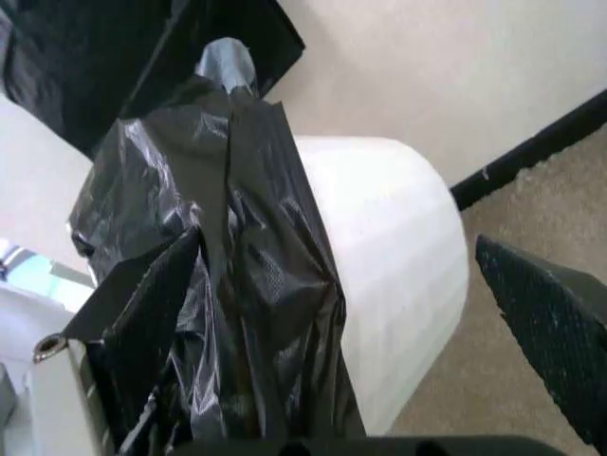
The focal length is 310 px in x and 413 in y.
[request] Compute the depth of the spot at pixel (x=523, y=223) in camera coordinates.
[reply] 514 millimeters
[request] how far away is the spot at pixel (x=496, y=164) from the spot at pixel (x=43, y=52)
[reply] 662 millimeters
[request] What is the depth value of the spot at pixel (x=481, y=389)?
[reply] 481 millimeters
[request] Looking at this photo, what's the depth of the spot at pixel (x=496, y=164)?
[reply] 524 millimeters
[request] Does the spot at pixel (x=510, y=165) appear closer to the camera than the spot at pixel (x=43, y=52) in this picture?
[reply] No
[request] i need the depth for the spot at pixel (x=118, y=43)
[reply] 342 millimeters
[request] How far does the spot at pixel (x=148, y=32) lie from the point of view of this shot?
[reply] 336 millimeters
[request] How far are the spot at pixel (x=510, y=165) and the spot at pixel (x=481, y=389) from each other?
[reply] 288 millimeters
